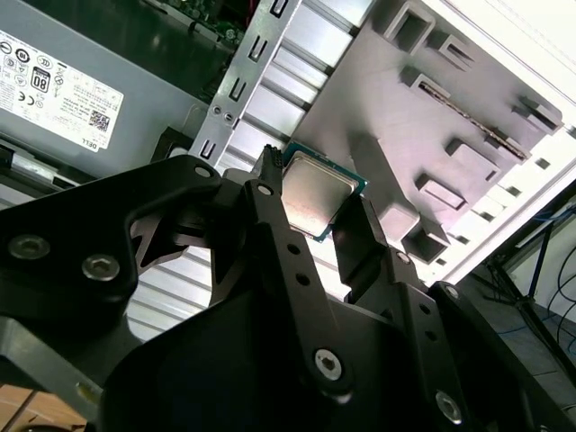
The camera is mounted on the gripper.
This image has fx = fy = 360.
Can you estimate how far point x=553, y=292 is from point x=528, y=386, in cm? Roughly is fine. Spell it out.
One hundred seventy-three centimetres
What's the straight distance from point x=381, y=402 over to point x=229, y=269, in cm? Roughly is fine. Spell it out.
Five centimetres
How far does point x=314, y=131 lie from the point of view of this shot, in cm? Roughly is fine. Spell it out.
Thirty-six centimetres
What's the distance from my viewpoint to point x=158, y=300, in cm? Roughly is fine. Spell it out.
Fifty centimetres
40 centimetres — is point x=480, y=29 closer than that to the camera? (yes/no)
Yes
How far is point x=480, y=29 from point x=158, y=300, in cm? Roughly is fine. Spell it out.
Forty-nine centimetres
